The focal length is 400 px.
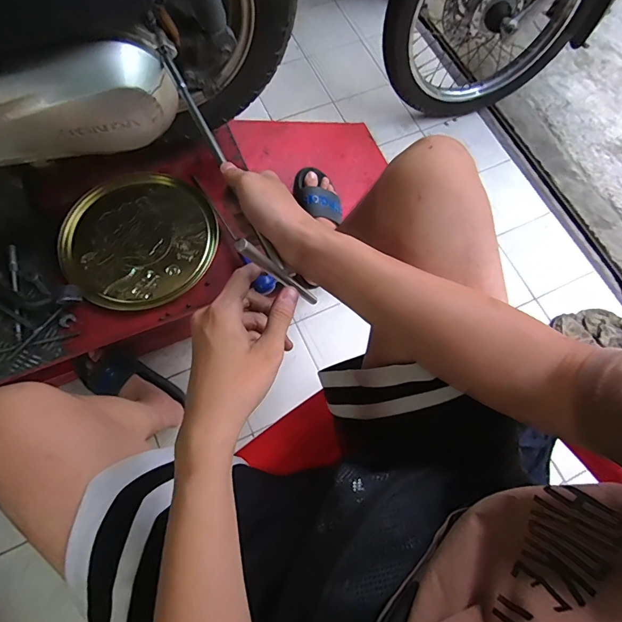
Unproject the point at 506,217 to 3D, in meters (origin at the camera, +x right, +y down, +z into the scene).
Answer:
(0.541, -0.258, 1.115)

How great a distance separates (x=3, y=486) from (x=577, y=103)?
1738mm

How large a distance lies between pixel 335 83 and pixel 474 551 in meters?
1.377

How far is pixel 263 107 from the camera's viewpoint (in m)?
1.228

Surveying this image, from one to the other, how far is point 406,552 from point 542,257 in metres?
0.990

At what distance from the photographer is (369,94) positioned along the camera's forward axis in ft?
3.895

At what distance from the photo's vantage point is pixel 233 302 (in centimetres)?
31.5

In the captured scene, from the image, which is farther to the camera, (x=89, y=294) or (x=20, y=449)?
(x=89, y=294)

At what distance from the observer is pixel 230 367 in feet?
0.968

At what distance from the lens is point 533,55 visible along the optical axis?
1106mm

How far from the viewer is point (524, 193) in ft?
3.763

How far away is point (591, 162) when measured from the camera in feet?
4.144

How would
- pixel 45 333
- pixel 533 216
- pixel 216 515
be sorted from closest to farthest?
pixel 216 515 → pixel 45 333 → pixel 533 216

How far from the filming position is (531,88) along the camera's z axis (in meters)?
1.375

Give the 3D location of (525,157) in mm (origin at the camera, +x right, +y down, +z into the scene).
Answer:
(657, -471, 1234)

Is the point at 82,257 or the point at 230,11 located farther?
the point at 82,257

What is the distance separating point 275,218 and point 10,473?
0.342 m

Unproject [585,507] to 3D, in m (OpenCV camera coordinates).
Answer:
(0.177, 0.127, 0.259)

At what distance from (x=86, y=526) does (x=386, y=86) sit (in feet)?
4.112

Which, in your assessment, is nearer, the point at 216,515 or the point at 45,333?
the point at 216,515

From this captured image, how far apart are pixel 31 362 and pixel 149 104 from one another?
438mm

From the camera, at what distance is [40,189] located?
0.733m

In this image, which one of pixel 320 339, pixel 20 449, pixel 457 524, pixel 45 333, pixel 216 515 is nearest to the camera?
pixel 216 515
